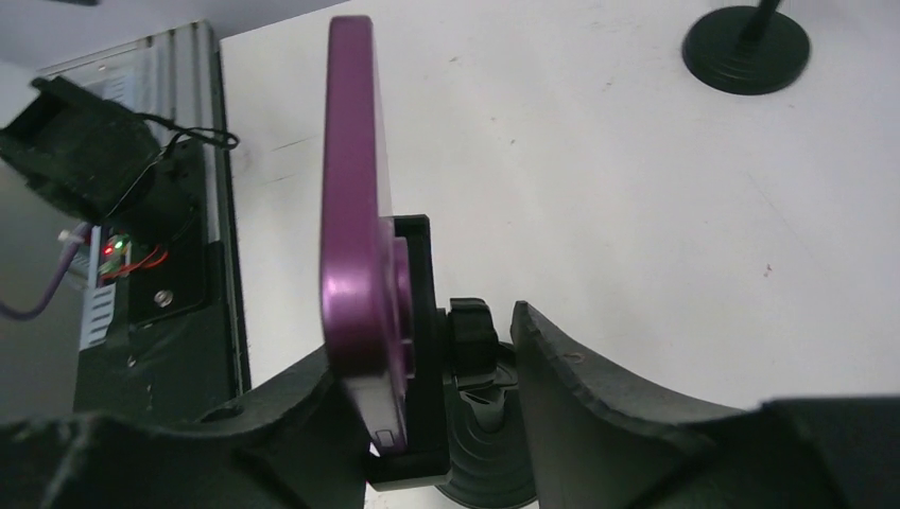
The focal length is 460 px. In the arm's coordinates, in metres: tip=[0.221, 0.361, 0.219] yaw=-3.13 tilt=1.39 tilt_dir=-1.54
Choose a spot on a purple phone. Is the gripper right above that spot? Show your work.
Purple phone: pixel (364, 269)
Spot straight below the gripper: (446, 312)
Gap right in the picture ~ -0.001 m
Gap up in the picture ~ -0.026 m, ignoring height (the point only appears above the landing spot because of the viewpoint)
Picture right, in the arm's axes = (cos(yaw), sin(yaw)) = (cos(-3.13), sin(-3.13)) = (-1.000, -0.012)
Picture up, in the arm's axes = (-sin(yaw), cos(yaw)) = (0.012, -1.000)
Move = gap right * picture right + gap up * picture up = -0.001 * (-1.000, -0.012) + (-0.026) * (0.012, -1.000) = (0.001, 0.026) m
Goal = tip + move = (0.221, 0.361) + (0.001, 0.026) = (0.222, 0.387) m
Distance to move = sqrt(0.001**2 + 0.026**2) = 0.026 m
Lined up (within 0.02 m)? 0.026 >= 0.02, so no
